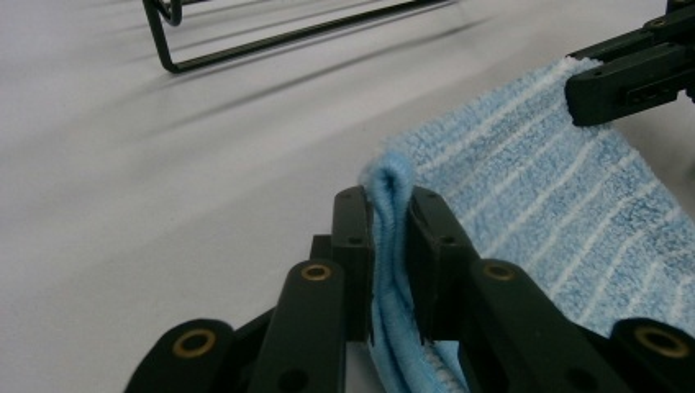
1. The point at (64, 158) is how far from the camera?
about 12.8 centimetres
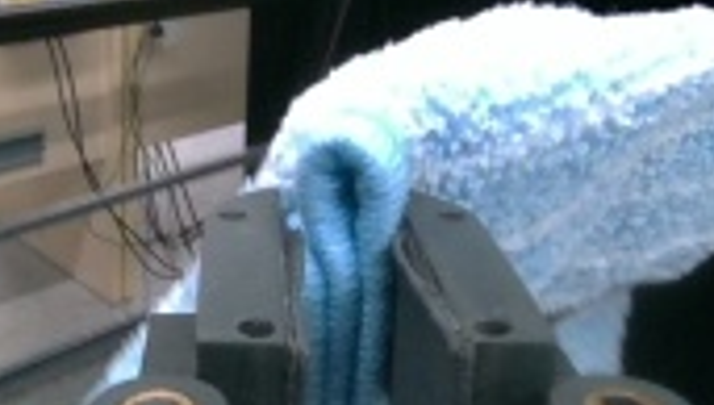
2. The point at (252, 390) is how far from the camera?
about 7.9 centimetres
